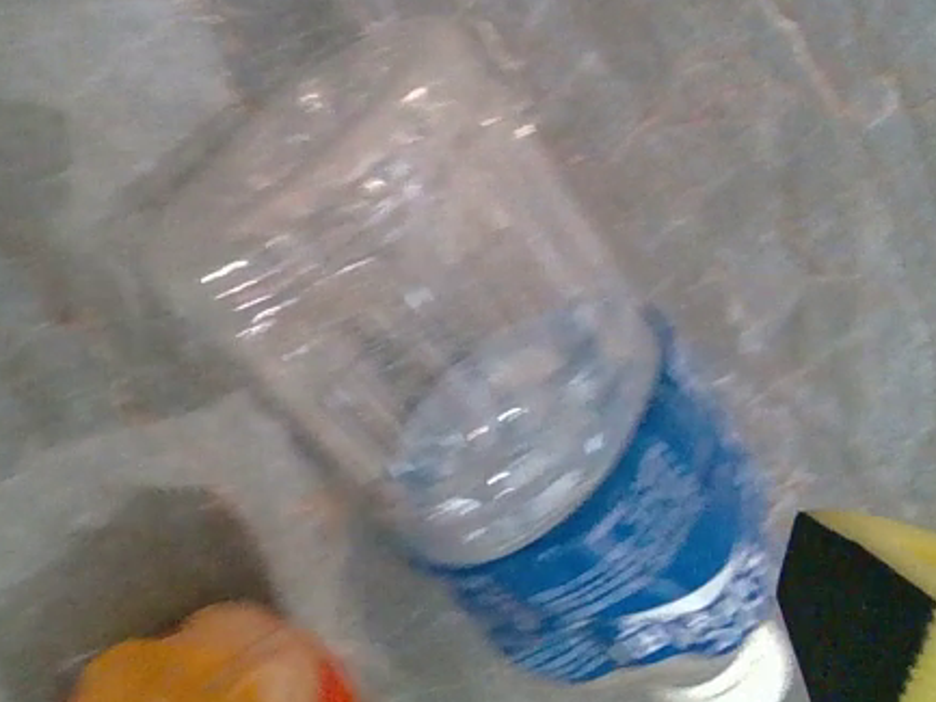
the blue-labelled bottle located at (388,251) vert. offset from the tool axis, wrist cam (centimeters; count up as positive) = 1.9
the blue-labelled bottle left-right offset from the fingertips (centimeters; positive means left) = -0.3
TCP approach distance the blue-labelled bottle (centimeters) = 3.7
